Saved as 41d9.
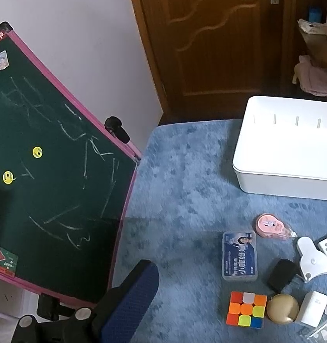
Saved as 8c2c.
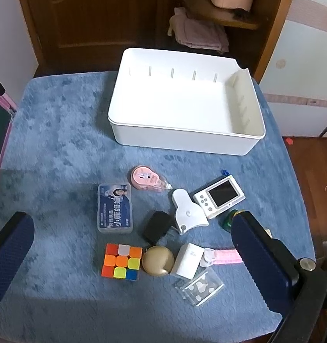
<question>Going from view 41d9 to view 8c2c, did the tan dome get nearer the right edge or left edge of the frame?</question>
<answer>left edge</answer>
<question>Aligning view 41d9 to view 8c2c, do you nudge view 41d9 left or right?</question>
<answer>left</answer>
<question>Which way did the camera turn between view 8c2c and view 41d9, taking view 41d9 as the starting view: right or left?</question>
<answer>right</answer>
